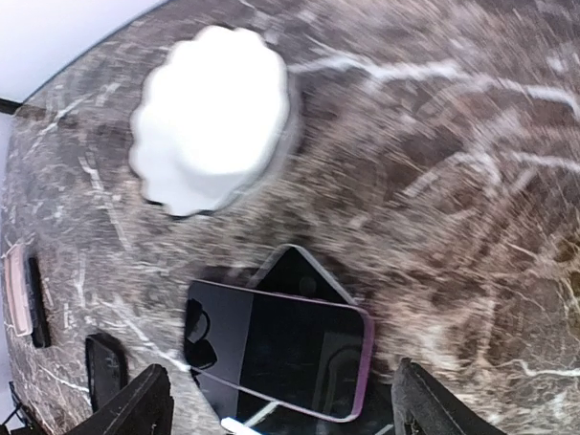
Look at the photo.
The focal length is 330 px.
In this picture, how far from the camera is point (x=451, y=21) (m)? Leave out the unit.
0.169
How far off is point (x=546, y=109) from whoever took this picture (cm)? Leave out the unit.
14.4
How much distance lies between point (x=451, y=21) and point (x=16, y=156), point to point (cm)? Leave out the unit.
76.6
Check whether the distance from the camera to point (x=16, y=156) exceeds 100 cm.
No.
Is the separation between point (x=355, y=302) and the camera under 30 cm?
Yes.
